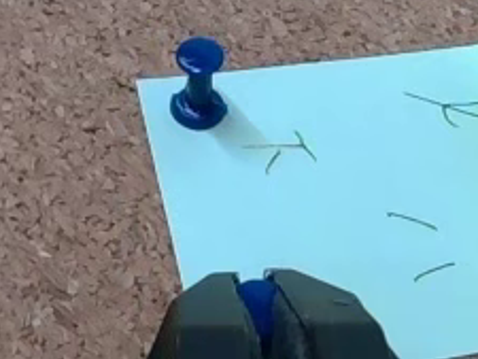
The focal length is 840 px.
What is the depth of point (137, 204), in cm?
11.6
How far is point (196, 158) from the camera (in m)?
0.121
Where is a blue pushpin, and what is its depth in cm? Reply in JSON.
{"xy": [196, 107], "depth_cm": 12.3}
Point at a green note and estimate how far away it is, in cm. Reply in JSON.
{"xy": [462, 185], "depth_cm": 12.3}
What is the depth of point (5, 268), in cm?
10.9
